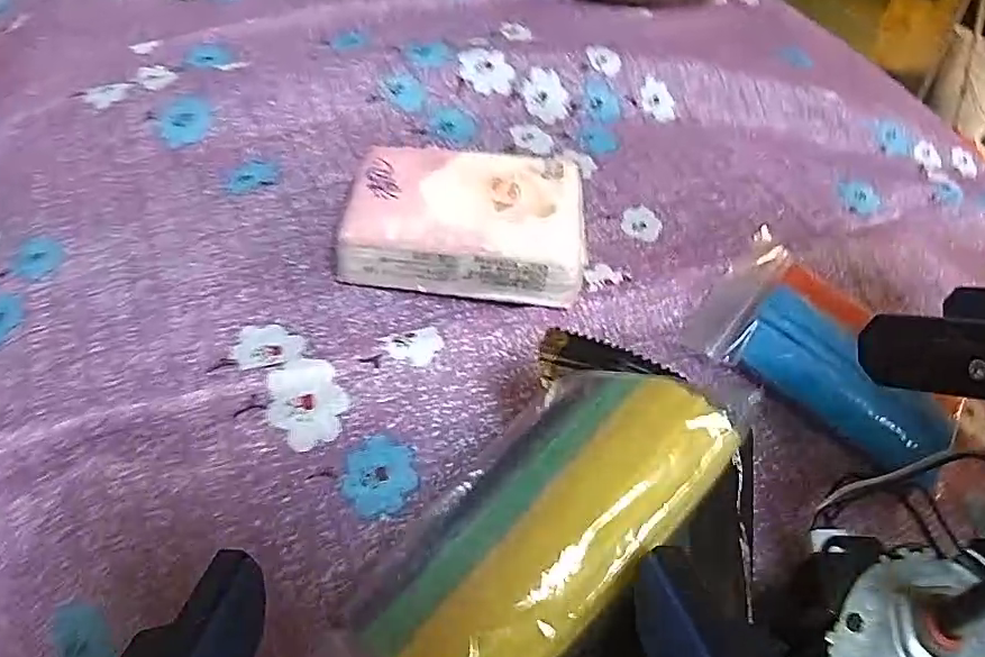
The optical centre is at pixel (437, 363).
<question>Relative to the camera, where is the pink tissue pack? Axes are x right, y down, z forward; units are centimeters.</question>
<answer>(1.0, -4.7, 20.9)</answer>
